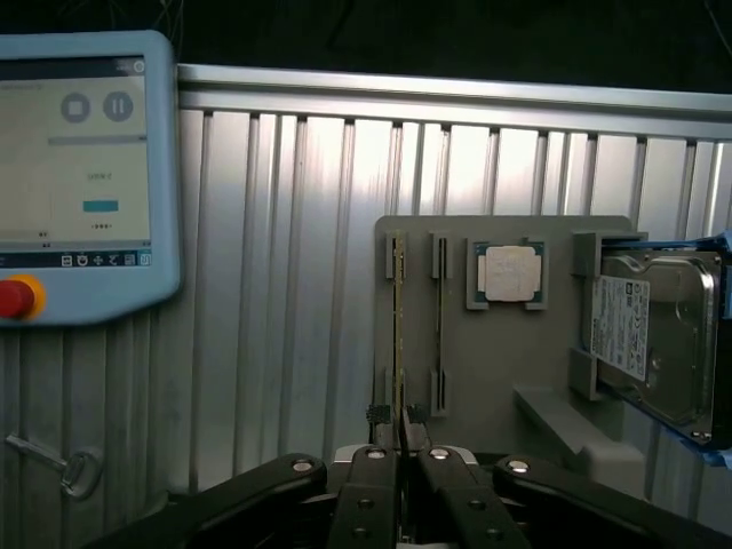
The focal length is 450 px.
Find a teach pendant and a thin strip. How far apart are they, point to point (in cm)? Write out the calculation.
Teach pendant: at (79, 172), depth ≈ 35.5 cm
Thin strip: at (440, 309), depth ≈ 36.6 cm
Difference in the image plane ≈ 30.9 cm
Depth difference = 36.6 − 35.5 = 1.1 cm
Distance = √(difference in the image plane² + depth difference²) = √(30.9² + 1.1²) = 30.9 cm
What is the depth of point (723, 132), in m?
0.36
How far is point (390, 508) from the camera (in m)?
0.08
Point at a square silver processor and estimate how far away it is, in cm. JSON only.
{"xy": [510, 275], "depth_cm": 35.7}
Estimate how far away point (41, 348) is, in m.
0.40
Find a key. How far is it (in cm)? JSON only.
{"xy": [52, 464], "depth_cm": 40.1}
